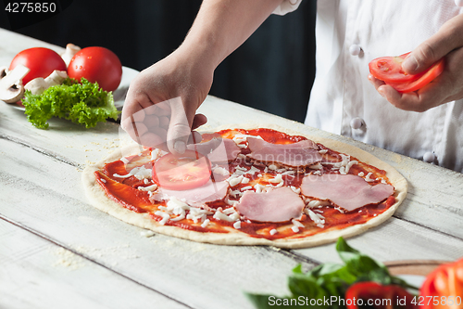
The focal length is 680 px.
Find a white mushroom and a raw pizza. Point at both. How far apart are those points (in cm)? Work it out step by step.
White mushroom: at (45, 82), depth ≈ 84.3 cm
Raw pizza: at (250, 189), depth ≈ 68.8 cm
Difference in the image plane ≈ 27.8 cm
Depth difference = 84.3 - 68.8 = 15.5 cm
Distance = sqrt(difference in the image plane^2 + depth difference^2) = sqrt(27.8^2 + 15.5^2) = 31.8 cm
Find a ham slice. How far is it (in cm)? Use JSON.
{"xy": [344, 190], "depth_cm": 67.8}
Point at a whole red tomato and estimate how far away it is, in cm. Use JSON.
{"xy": [38, 62], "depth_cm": 86.8}
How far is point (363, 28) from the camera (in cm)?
80.1
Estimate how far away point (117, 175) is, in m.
0.71
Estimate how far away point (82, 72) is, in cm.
87.3
